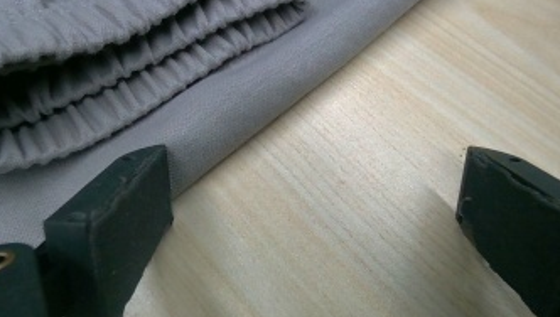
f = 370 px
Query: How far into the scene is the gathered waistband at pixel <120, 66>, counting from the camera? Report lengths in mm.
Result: Around 105 millimeters
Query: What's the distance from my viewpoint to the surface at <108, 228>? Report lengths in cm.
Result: Around 6.1 centimeters
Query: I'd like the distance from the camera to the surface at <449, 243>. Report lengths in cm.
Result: Around 10.0 centimeters
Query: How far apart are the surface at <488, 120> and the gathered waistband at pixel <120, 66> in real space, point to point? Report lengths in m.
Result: Around 0.115 meters
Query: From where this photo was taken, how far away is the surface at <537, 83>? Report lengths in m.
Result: Around 0.123 meters
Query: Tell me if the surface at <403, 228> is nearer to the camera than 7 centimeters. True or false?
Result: False
